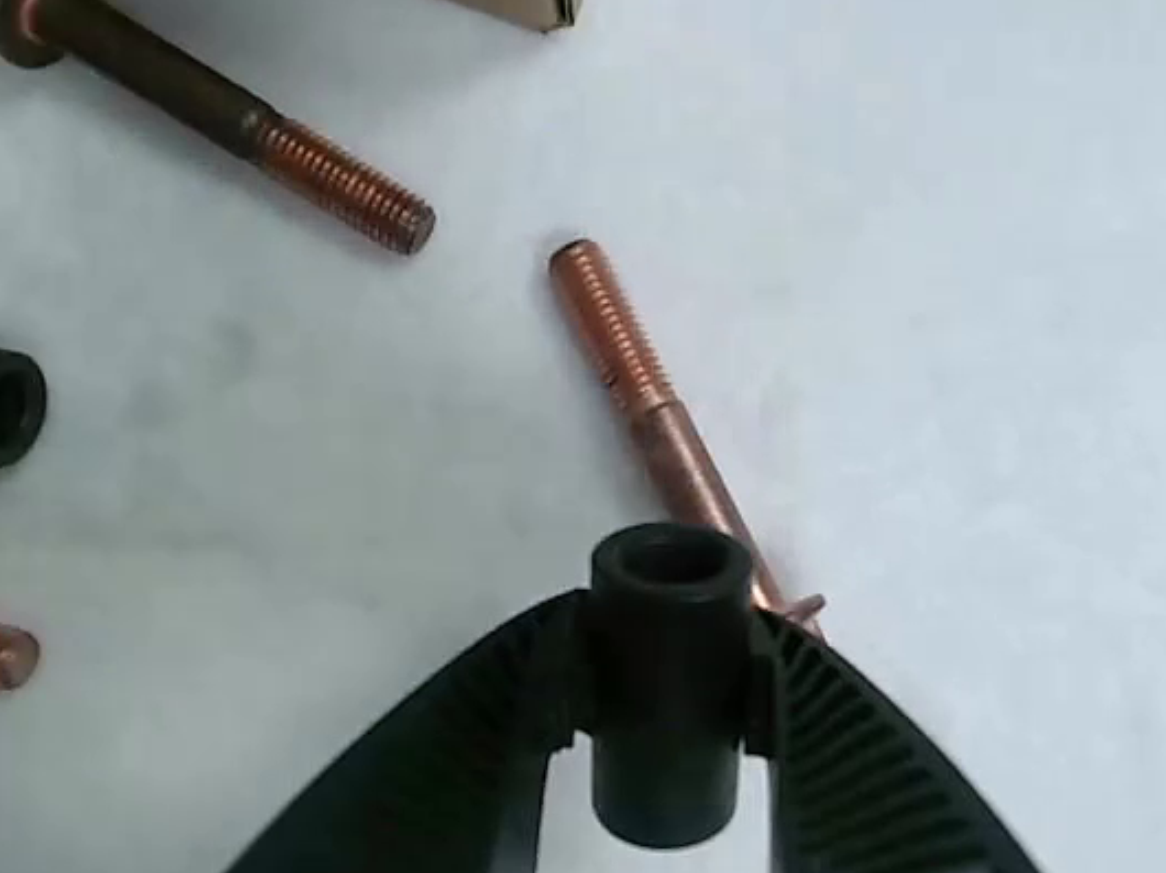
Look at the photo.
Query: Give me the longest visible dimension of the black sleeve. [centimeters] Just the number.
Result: 4.2
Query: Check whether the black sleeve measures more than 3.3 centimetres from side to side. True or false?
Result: False.
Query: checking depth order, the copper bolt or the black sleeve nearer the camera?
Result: black sleeve
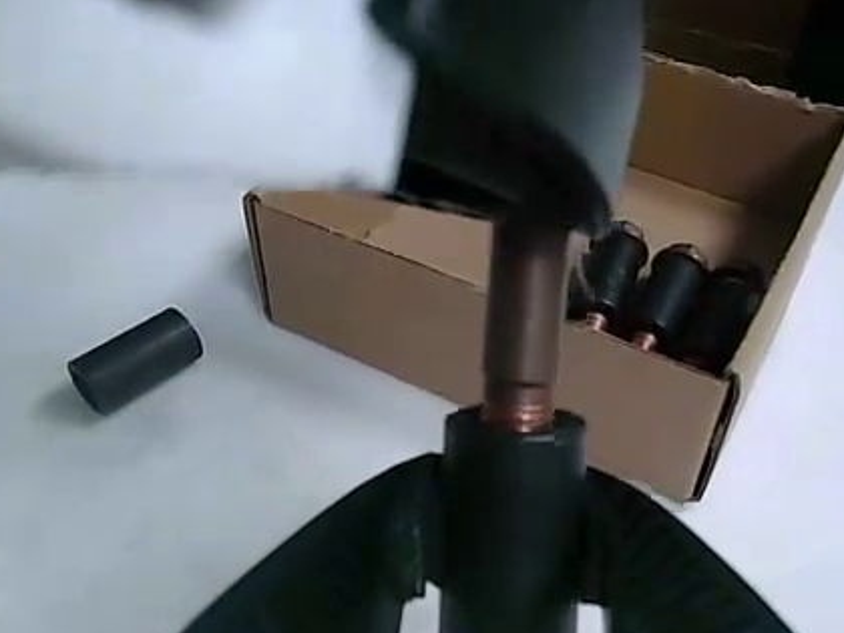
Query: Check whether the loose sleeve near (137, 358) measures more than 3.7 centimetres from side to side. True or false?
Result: False.
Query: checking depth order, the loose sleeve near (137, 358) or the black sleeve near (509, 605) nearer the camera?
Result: black sleeve
